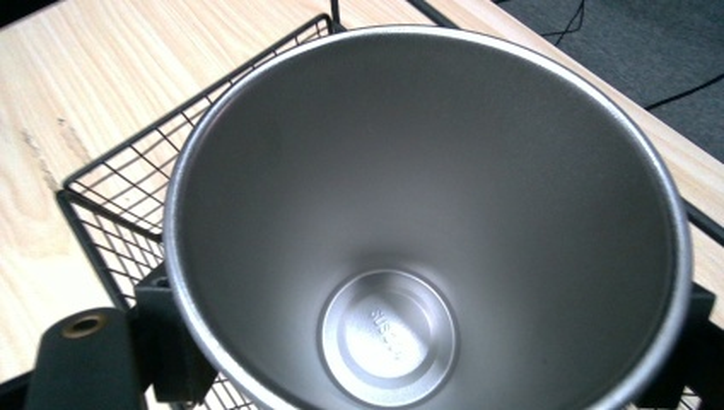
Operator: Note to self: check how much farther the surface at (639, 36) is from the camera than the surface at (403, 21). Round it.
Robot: 34 inches
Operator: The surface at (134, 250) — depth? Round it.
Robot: 9 inches
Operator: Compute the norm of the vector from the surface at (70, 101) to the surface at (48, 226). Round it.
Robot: 4 inches
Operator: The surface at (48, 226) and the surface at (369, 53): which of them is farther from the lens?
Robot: the surface at (48, 226)
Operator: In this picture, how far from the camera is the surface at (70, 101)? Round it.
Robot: 11 inches
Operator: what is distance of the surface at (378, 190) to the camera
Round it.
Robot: 4 inches
